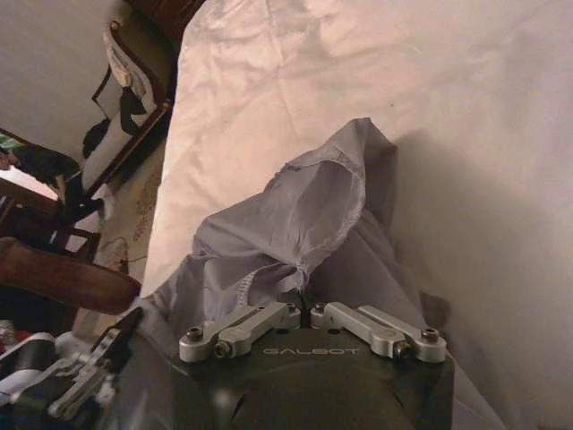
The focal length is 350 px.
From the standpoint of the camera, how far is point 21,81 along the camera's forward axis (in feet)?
11.115

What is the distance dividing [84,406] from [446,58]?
481mm

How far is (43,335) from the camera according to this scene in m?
1.977

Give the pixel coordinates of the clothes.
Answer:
(286, 224)

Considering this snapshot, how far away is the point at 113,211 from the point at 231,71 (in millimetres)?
3177

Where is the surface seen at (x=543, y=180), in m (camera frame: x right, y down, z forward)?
(0.190, -0.027, 0.253)

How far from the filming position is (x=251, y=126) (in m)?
0.573

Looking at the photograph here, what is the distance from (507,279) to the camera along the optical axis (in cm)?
24.0

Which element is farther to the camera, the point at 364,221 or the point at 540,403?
the point at 364,221

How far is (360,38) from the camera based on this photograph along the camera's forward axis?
49.0cm

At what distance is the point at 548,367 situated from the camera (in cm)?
20.6

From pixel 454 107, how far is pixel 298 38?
373mm

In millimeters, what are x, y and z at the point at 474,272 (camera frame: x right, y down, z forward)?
(142, 41, 256)

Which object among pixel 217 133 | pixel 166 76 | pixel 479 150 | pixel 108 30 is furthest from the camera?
pixel 166 76

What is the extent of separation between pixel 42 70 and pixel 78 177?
1.072 metres

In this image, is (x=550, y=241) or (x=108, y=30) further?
(x=108, y=30)

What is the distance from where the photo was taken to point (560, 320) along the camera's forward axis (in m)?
0.211

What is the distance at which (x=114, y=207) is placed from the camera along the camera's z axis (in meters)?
3.577
